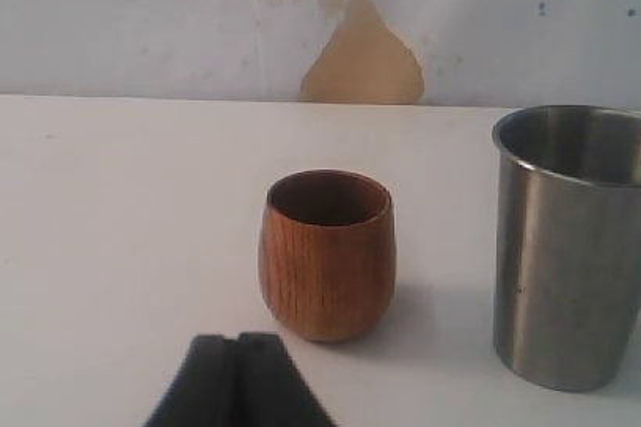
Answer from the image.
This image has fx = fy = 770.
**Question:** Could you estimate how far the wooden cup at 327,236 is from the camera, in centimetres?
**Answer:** 39.1

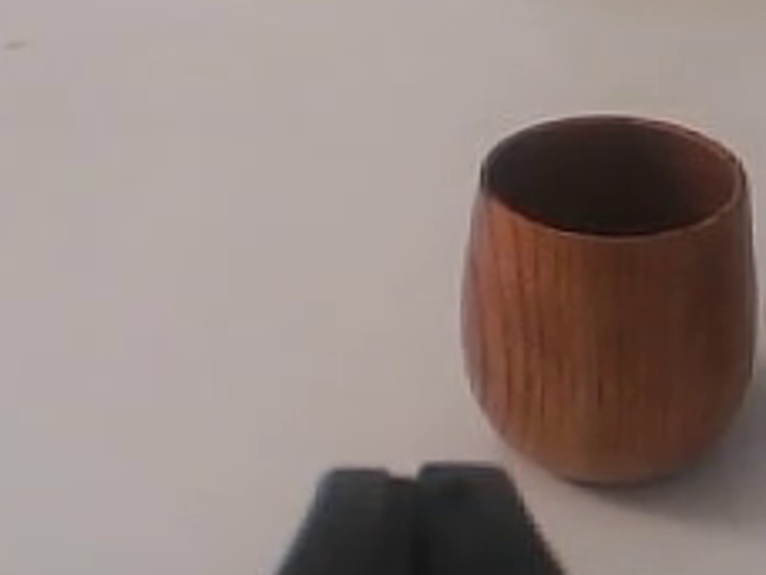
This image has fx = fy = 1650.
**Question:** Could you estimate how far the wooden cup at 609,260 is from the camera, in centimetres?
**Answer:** 39.1

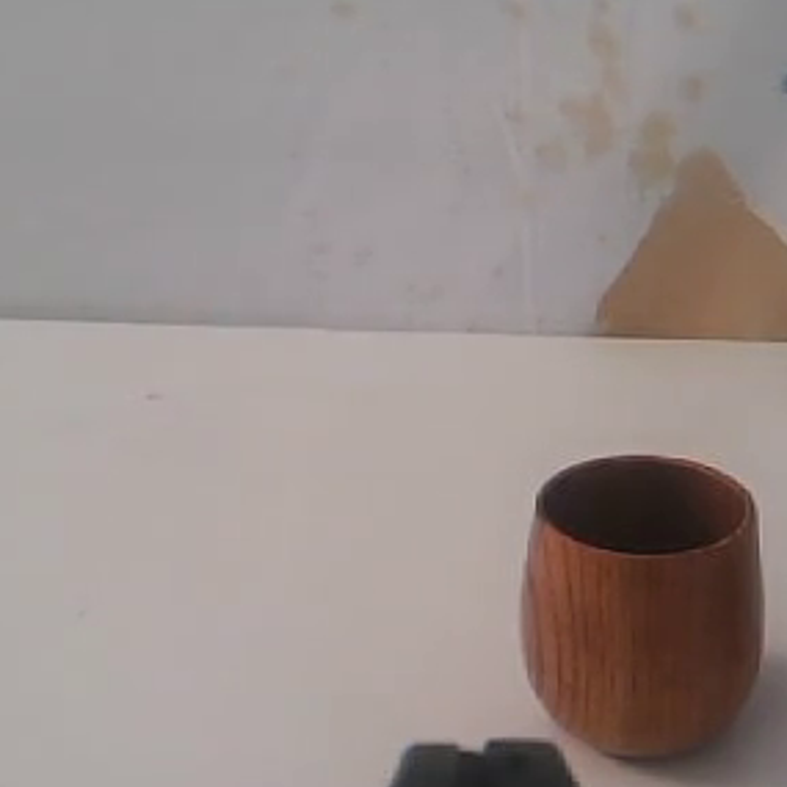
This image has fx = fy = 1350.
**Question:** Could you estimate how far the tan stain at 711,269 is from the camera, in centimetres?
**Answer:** 68.3

